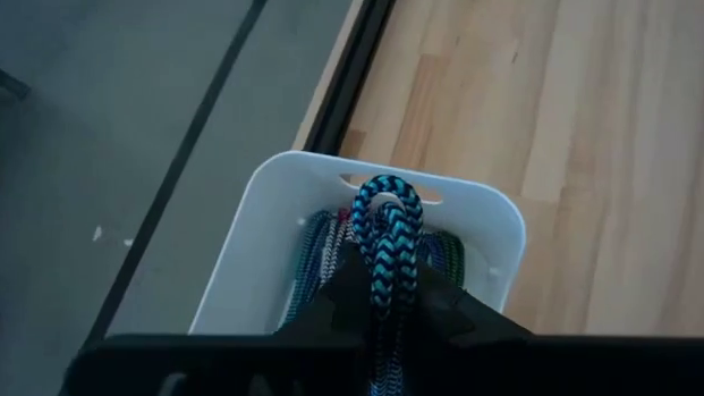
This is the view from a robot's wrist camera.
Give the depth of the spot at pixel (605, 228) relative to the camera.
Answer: It's roughly 21.1 centimetres from the lens.
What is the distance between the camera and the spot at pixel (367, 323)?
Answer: I'd estimate 6.6 centimetres.
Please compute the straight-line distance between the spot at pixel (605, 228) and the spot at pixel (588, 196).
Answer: Around 2.1 centimetres, point to point.
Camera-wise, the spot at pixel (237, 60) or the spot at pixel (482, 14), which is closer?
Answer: It looks like the spot at pixel (482, 14) is nearer.
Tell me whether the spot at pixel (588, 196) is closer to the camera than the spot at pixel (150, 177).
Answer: yes
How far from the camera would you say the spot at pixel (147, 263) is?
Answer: The camera is 128.3 centimetres from the spot at pixel (147, 263).
